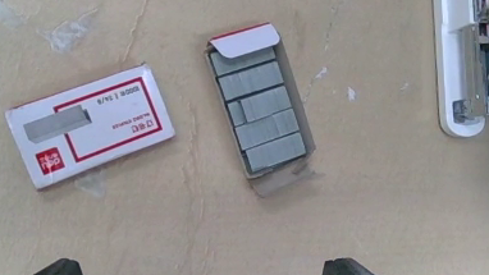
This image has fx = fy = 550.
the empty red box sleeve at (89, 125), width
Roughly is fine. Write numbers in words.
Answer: thirty-seven millimetres
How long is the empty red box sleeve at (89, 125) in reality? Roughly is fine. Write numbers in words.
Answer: sixty-eight millimetres
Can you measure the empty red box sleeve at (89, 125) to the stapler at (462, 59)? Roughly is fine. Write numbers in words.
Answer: two hundred fifteen millimetres
